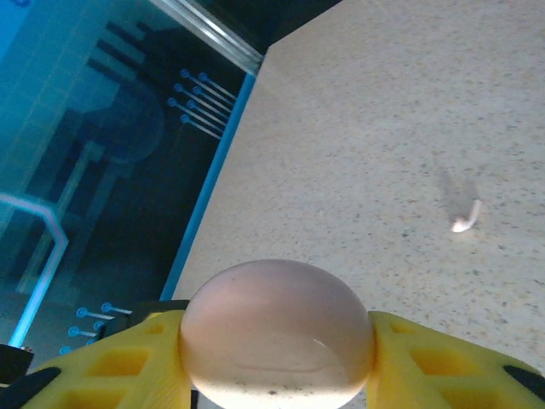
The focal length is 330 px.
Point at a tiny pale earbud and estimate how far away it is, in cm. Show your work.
Pixel: (464, 223)
Edges: (455, 232), (481, 205)
Apparent size = √((481 − 455)² + (232 − 205)²) = 37 px
Real size ≈ 3.0 cm
Distance from the camera = focal length × real size ÷ apparent size = 330 × 3.0 ÷ 37 = 26.8 cm
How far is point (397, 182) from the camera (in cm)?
34.6
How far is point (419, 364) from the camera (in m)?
0.068
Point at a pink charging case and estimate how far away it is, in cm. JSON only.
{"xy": [277, 328], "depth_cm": 7.2}
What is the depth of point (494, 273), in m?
0.246
